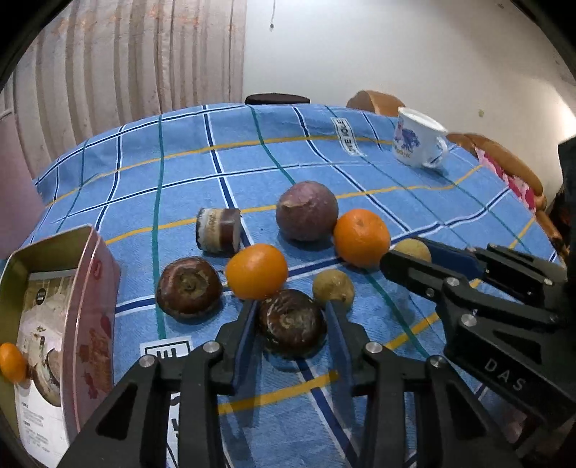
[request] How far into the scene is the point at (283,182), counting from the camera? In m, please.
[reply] Roughly 0.247 meters
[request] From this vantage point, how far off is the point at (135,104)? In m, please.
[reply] Roughly 0.824 meters
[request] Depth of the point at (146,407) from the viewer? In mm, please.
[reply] Roughly 42 millimeters
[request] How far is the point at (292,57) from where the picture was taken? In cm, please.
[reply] Roughly 170.6 centimeters
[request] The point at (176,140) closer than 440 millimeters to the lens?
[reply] Yes
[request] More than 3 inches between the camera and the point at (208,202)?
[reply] Yes
